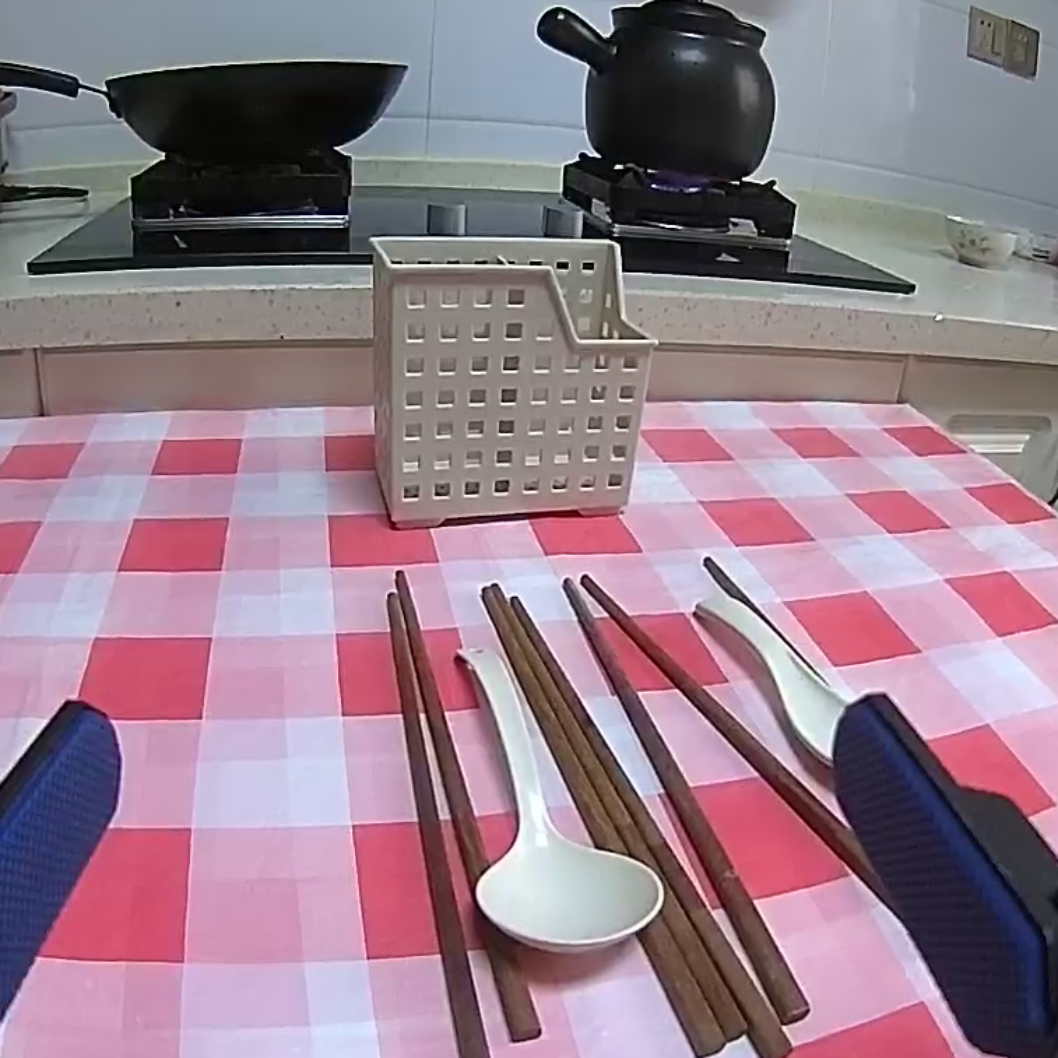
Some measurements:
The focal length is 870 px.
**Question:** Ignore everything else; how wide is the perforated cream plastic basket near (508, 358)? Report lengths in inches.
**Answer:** 5.9 in.

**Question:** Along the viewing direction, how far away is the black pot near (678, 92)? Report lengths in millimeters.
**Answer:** 794 mm.

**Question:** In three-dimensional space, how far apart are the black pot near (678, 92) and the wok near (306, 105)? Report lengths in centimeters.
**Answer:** 36.7 cm.

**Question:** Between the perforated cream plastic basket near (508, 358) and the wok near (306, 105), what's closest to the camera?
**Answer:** The perforated cream plastic basket.

